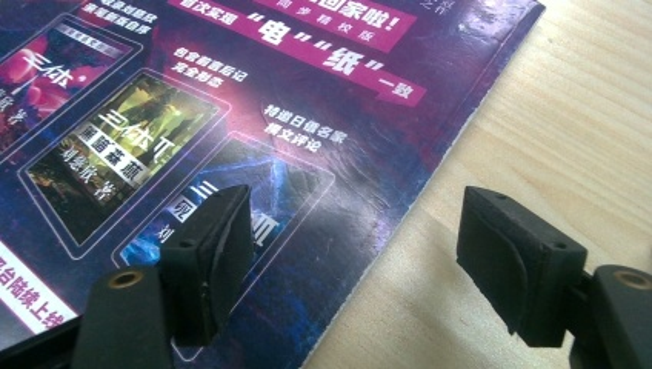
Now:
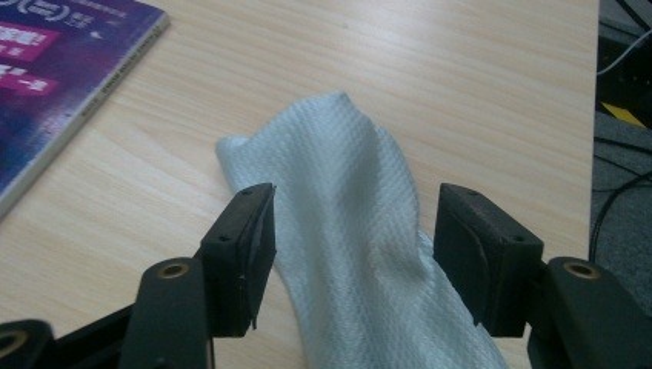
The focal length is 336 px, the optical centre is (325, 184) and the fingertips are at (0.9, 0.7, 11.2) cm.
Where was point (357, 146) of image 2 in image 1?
out of view
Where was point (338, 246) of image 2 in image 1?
out of view
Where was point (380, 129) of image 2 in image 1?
out of view
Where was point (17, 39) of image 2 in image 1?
[365, 18]
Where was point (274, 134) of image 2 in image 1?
out of view
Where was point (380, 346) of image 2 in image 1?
out of view
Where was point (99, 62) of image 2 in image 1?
[473, 70]
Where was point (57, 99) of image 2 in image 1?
[429, 116]
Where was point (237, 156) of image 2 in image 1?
out of view
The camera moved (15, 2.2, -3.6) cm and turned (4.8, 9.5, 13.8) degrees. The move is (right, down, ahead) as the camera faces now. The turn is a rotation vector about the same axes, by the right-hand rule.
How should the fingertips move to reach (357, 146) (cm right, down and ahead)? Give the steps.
Same point in image 1: out of view, so can't triangulate
Estimated depth ≈ 15.0 cm
Right of the camera = (x - centre x) * depth / focal length = (357 - 325) * 15.0 / 336 = 1.4 cm
Down from the camera = (y - centre y) * depth / focal length = (146 - 184) * 15.0 / 336 = -1.7 cm
Offset = (right, down, depth) - fingertips = (1.4, -1.7, 15.0) - (0.9, 0.7, 11.2) = (0.5, -2.4, 3.8) cm
Between the fingers? no
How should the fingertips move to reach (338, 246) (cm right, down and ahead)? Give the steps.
Same point in image 1: out of view, so can't triangulate
Estimated depth ≈ 13.8 cm
Right of the camera = (x - centre x) * depth / focal length = (338 - 325) * 13.8 / 336 = 0.5 cm
Down from the camera = (y - centre y) * depth / focal length = (246 - 184) * 13.8 / 336 = 2.5 cm
Offset = (right, down, depth) - fingertips = (0.5, 2.5, 13.8) - (0.9, 0.7, 11.2) = (-0.4, 1.8, 2.6) cm
Between the fingers? no
